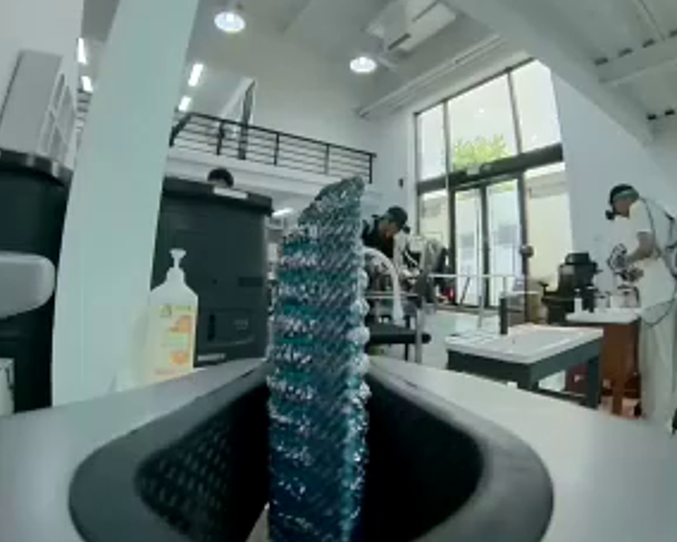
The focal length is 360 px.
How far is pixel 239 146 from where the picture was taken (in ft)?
20.623

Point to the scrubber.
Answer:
(325, 347)

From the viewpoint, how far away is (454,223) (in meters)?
6.272

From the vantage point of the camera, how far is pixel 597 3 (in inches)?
71.50

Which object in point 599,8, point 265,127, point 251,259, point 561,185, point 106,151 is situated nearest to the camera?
point 106,151

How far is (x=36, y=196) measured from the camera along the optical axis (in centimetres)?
88.2

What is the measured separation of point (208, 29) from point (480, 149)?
536.7 cm

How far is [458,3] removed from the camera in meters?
1.724

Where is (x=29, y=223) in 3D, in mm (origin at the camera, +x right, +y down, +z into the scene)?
(-927, -97, 874)

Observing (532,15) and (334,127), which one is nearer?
(532,15)

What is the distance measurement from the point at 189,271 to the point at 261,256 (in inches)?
11.46

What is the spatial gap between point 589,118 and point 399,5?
3297 mm

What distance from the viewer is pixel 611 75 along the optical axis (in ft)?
8.271

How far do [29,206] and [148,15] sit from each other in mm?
676

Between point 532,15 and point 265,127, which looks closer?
point 532,15

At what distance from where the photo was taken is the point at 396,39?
5.327 m

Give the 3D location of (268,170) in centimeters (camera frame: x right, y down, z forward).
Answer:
(-134.6, -187.9, 655.6)

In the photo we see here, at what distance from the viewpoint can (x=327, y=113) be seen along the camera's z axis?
6.803 metres
